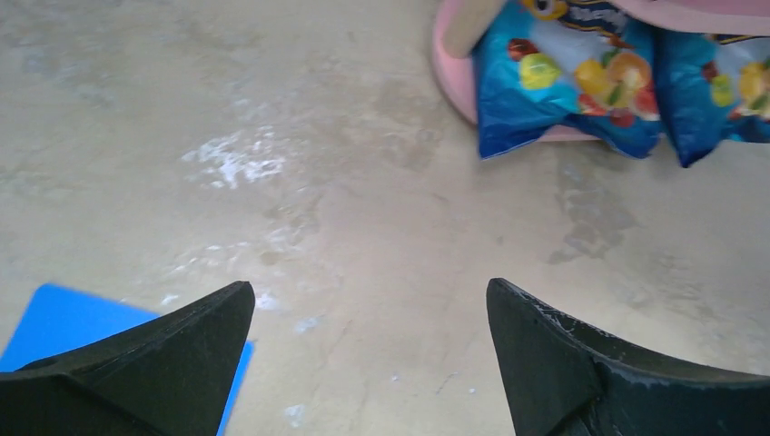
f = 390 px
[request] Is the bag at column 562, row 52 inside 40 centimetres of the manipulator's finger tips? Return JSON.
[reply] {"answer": true}
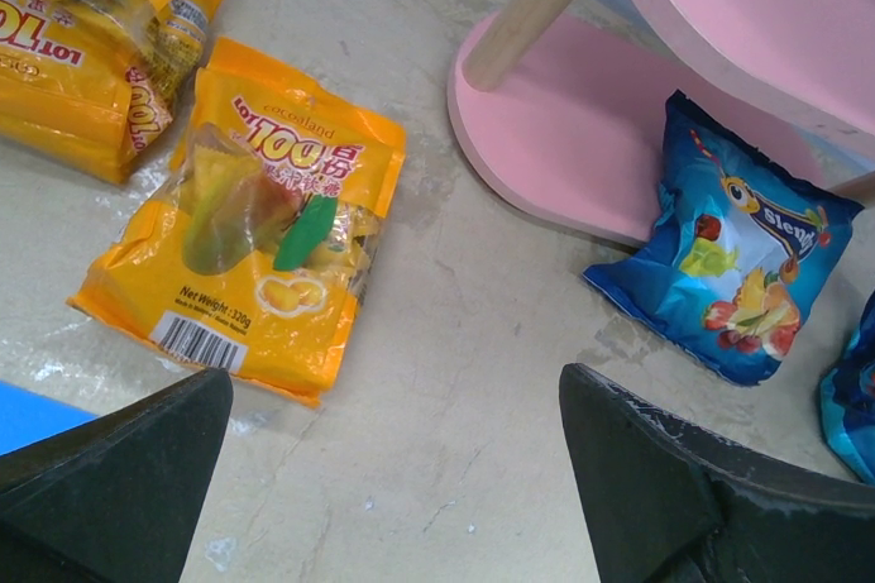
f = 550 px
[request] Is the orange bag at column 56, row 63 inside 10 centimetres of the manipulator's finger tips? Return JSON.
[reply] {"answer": false}
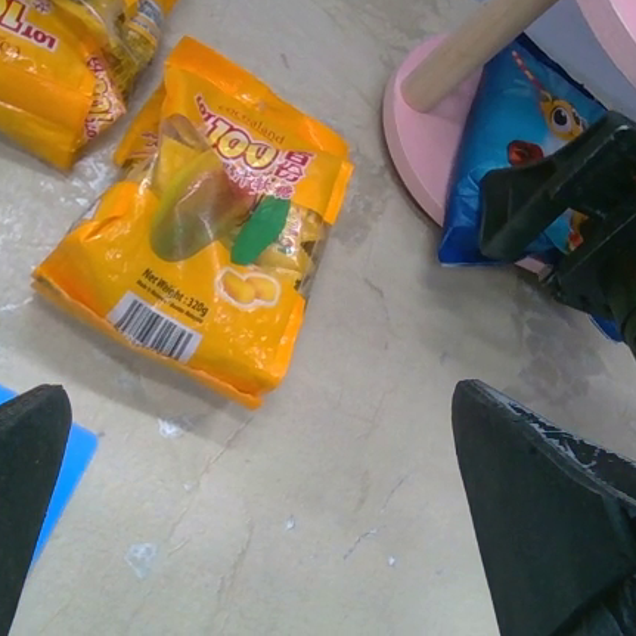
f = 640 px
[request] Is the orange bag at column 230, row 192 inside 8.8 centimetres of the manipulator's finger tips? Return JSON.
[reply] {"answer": false}
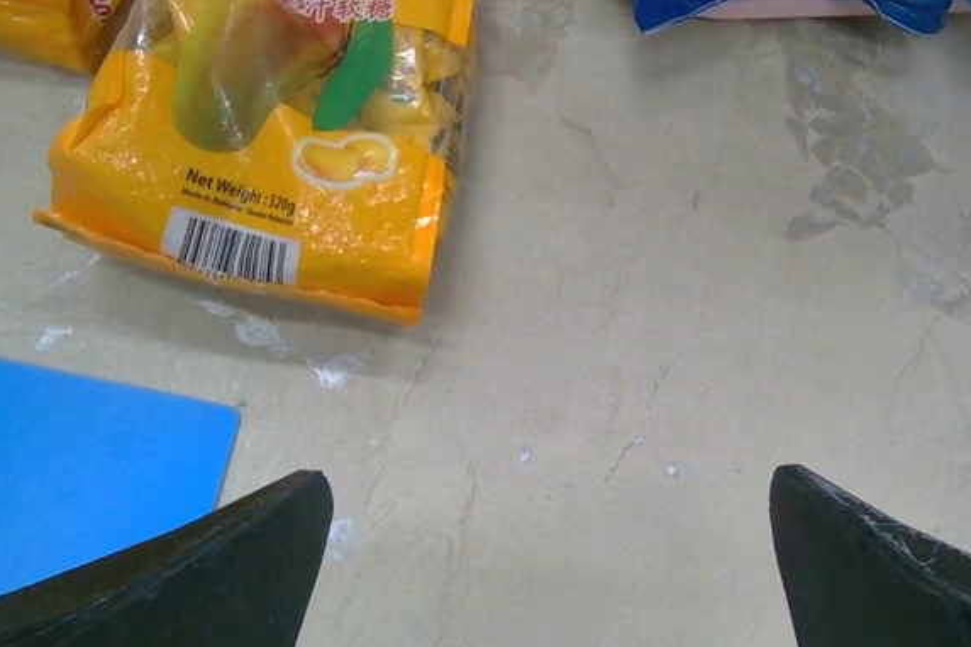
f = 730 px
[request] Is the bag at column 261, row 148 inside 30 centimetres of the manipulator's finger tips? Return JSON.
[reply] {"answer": true}
